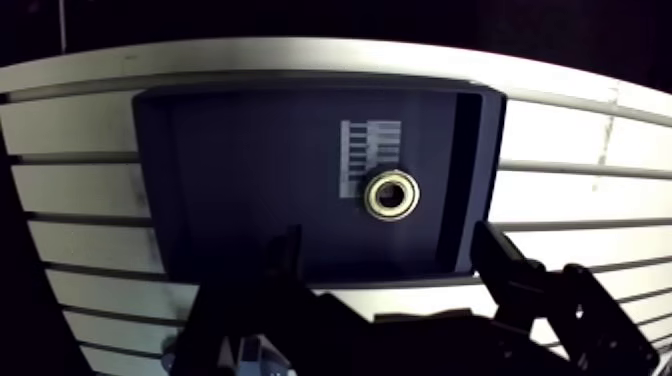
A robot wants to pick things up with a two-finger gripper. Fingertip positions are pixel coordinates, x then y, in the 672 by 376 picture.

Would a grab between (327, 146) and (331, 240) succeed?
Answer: No

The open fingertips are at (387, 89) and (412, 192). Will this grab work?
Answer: No

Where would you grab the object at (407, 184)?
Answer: [[349, 207], [430, 173]]

